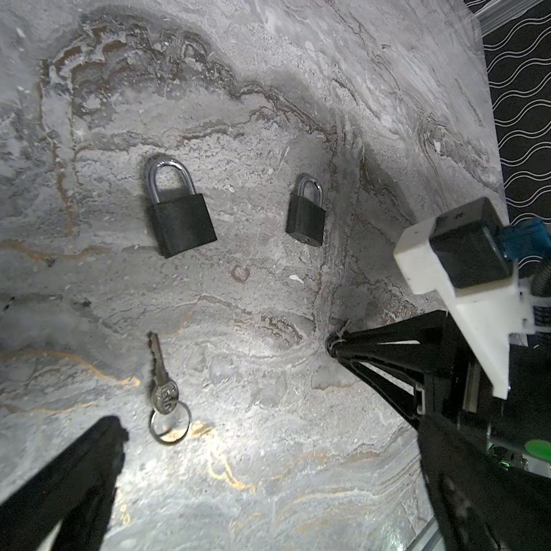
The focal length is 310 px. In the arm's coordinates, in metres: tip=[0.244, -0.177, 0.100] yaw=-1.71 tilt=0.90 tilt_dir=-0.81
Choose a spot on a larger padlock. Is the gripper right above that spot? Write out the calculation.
Larger padlock: at (180, 217)
Going straight down, the gripper lands at: (165, 389)
Gap right in the image ≈ -0.001 m
Gap up in the image ≈ 0.087 m
Image right, in the arm's axes = (cos(yaw), sin(yaw)) = (cos(-1.71), sin(-1.71)) = (-0.139, -0.990)
Image up, in the arm's axes = (-sin(yaw), cos(yaw)) = (0.990, -0.139)
Move = gap right * image right + gap up * image up = -0.001 * (-0.139, -0.990) + 0.087 * (0.990, -0.139) = (0.086, -0.011) m
Target = tip + move = (0.244, -0.177) + (0.086, -0.011) = (0.330, -0.188) m
Distance to move = sqrt(0.086^2 + (-0.011)^2) = 0.087 m
Lined up (within 0.02 m)? 0.087 >= 0.02, so no
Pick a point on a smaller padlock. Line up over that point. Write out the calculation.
Smaller padlock: at (306, 212)
Going straight down, the gripper lands at: (165, 389)
Gap right in the image ≈ 0.098 m
Gap up in the image ≈ 0.110 m
Image right, in the arm's axes = (cos(yaw), sin(yaw)) = (cos(-1.71), sin(-1.71)) = (-0.139, -0.990)
Image up, in the arm's axes = (-sin(yaw), cos(yaw)) = (0.990, -0.139)
Move = gap right * image right + gap up * image up = 0.098 * (-0.139, -0.990) + 0.110 * (0.990, -0.139) = (0.095, -0.112) m
Target = tip + move = (0.244, -0.177) + (0.095, -0.112) = (0.339, -0.289) m
Distance to move = sqrt(0.095^2 + (-0.112)^2) = 0.147 m
Already lined up (within 0.02 m)? 0.147 >= 0.02, so no
